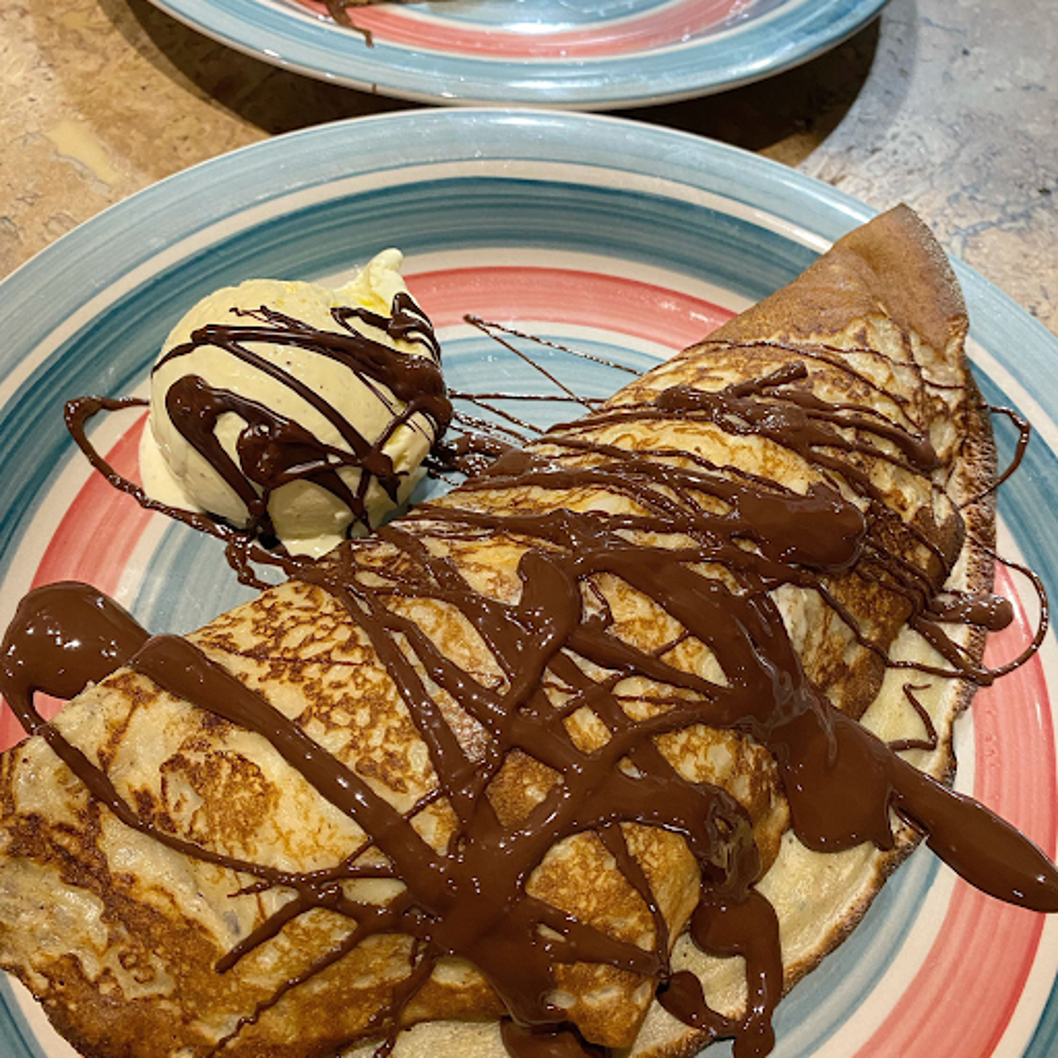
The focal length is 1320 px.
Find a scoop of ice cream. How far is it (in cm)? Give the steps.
Position in the image: (298, 408)
Endpoints: (145, 474), (434, 346)
Apparent span = sqrt((434 - 145)^2 + (474 - 346)^2) = 316 px
Actual span: about 6.3 cm
Depth = focal length * actual span / apparent span = 1320 * 6.3 / 316 = 26.3 cm
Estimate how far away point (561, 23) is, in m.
0.348
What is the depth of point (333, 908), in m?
0.200
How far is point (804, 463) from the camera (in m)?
0.237
